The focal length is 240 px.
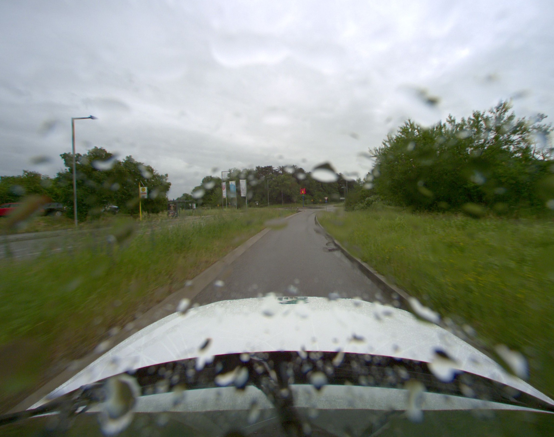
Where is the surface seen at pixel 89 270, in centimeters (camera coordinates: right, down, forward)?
(-318, 87, 419)

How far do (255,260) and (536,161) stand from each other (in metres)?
13.2

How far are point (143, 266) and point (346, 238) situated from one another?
6.89 m

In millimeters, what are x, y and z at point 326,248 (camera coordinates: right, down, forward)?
(1908, 1112, 9041)

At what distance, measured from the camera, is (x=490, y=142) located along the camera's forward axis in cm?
1146

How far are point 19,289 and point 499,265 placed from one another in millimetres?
6206

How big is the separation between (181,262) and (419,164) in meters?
11.9

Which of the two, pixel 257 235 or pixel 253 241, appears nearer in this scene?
pixel 253 241

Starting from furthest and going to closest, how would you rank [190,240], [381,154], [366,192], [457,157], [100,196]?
[366,192] → [100,196] → [381,154] → [457,157] → [190,240]

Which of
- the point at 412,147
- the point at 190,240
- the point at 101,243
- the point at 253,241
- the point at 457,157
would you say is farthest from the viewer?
the point at 412,147

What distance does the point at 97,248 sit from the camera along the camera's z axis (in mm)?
4863

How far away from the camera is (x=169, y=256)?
5723 millimetres

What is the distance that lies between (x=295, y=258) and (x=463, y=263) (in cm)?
429

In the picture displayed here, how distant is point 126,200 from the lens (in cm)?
2655

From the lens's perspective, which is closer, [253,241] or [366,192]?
[253,241]

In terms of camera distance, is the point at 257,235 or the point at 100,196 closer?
the point at 257,235

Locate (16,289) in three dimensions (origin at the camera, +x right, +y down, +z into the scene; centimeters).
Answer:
(-265, 71, 256)

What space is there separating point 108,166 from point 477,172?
2683cm

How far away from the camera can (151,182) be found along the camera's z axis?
2743cm

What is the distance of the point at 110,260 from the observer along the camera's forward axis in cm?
453

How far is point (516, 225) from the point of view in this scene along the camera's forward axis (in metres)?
4.67

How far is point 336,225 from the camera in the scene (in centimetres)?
1243

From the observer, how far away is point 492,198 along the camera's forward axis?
1259 centimetres
